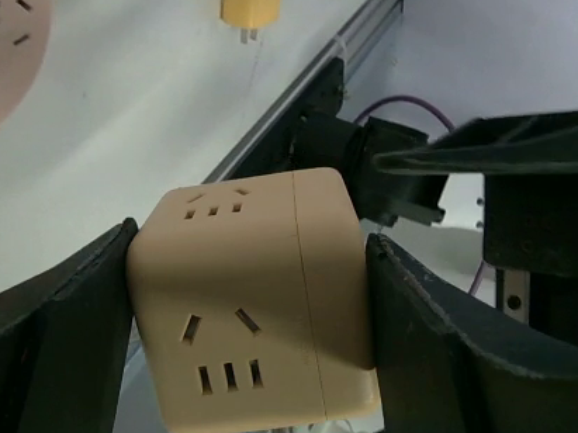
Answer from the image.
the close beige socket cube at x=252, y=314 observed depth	5 inches
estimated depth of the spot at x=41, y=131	11 inches
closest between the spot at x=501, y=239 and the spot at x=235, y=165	the spot at x=501, y=239
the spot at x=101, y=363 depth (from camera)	5 inches
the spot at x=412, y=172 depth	7 inches
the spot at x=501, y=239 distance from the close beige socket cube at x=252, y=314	5 inches
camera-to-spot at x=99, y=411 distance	5 inches
